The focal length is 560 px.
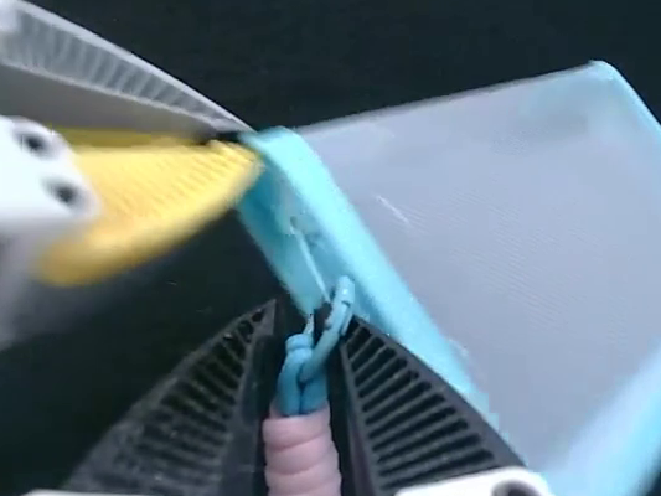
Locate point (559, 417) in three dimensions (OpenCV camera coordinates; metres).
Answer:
(0.088, 0.065, 0.215)

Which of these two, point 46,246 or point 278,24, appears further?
point 278,24

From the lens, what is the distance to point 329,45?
29.8 cm

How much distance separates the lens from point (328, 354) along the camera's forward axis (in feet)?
0.40

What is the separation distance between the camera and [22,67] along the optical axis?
110mm

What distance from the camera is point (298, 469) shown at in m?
0.12

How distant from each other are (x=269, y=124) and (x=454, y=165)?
0.297 ft

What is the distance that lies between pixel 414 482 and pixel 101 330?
0.15 m

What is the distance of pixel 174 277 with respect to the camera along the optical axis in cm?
21.7

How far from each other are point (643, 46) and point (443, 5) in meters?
0.13

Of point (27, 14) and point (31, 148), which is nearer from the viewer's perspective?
point (31, 148)

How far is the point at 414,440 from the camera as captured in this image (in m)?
0.09

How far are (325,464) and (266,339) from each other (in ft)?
0.10

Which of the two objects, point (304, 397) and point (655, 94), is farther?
point (655, 94)

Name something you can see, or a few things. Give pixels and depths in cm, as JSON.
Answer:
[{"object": "pouch", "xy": [548, 206], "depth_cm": 27.2}]

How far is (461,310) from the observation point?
231 mm

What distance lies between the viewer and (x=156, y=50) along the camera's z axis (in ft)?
0.90

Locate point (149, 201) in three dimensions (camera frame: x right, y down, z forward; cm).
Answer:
(-3.5, -0.9, 10.9)
